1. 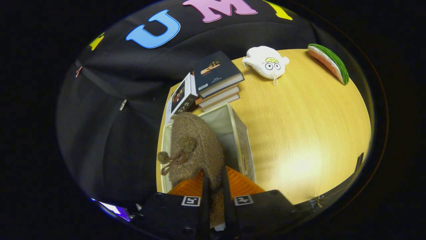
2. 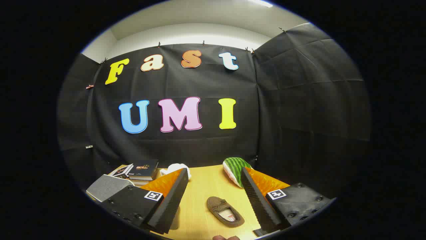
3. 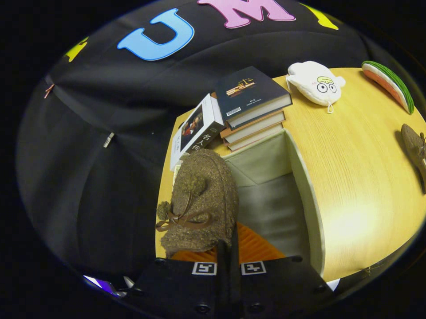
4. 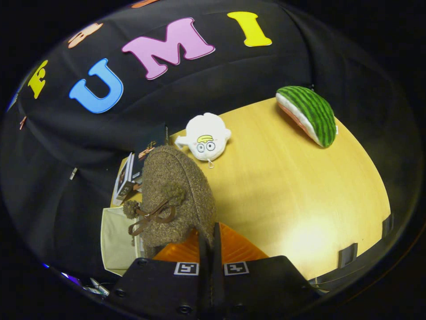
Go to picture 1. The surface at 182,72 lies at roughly 67.4 centimetres from the camera.
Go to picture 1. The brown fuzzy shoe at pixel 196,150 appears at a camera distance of 13.5 centimetres.
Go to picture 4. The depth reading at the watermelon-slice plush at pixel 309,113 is 32.3 centimetres.
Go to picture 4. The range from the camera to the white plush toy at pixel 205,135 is 47.4 centimetres.
